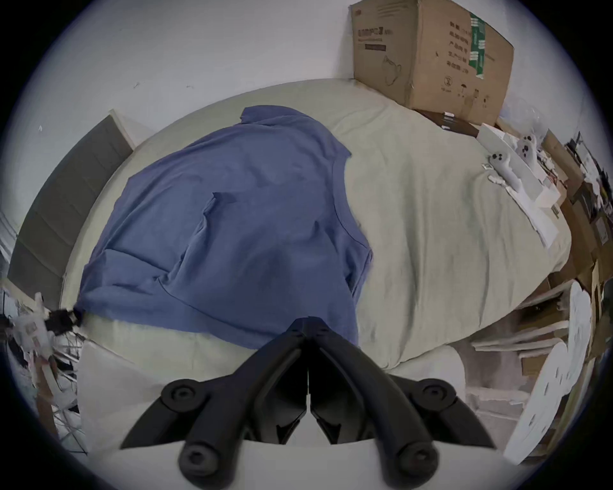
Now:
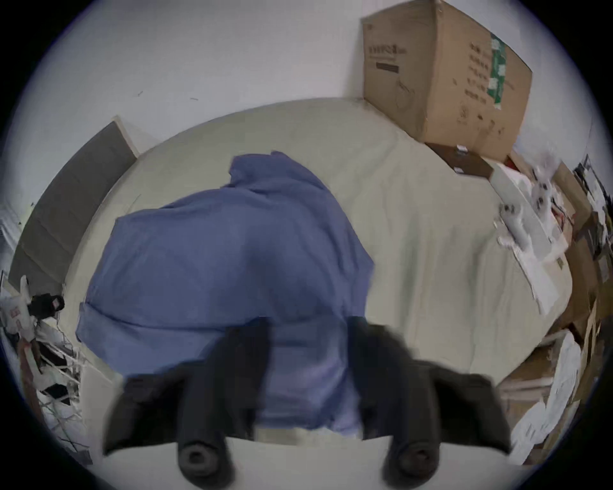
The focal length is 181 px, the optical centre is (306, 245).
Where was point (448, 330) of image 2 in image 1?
[457, 242]
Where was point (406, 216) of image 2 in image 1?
[399, 155]
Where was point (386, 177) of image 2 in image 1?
[378, 129]
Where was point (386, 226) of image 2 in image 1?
[382, 161]
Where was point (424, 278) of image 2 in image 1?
[424, 198]
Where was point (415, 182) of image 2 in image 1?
[406, 134]
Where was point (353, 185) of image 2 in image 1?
[348, 134]
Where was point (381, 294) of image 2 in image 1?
[385, 207]
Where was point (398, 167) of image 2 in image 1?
[389, 124]
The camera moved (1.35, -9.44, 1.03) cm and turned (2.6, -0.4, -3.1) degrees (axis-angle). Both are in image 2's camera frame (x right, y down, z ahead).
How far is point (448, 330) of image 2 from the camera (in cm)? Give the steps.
Same point in image 1: (457, 242)
Lens distortion: too large to triangulate
Estimated depth ~ 16.9 cm
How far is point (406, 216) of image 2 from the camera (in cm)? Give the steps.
Same point in image 1: (399, 155)
Lens distortion: too large to triangulate
Estimated depth ~ 27.2 cm
